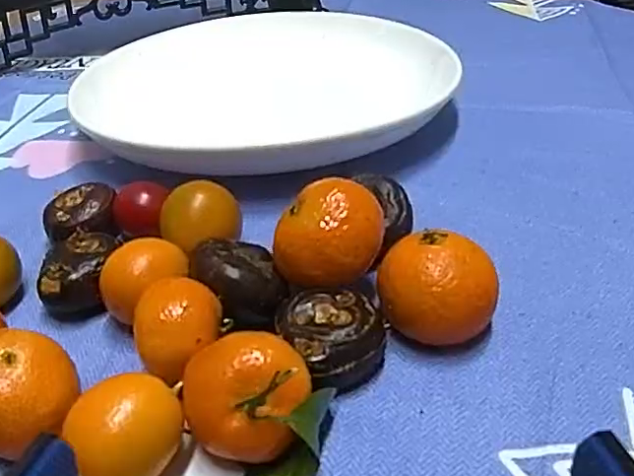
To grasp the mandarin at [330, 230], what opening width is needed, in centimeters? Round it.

About 4 centimeters across.

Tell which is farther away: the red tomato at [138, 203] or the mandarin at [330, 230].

The red tomato, I'd say.

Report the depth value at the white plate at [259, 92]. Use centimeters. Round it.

Estimated at 41 centimeters.

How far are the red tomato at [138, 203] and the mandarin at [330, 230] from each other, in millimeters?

Just about 104 millimeters.

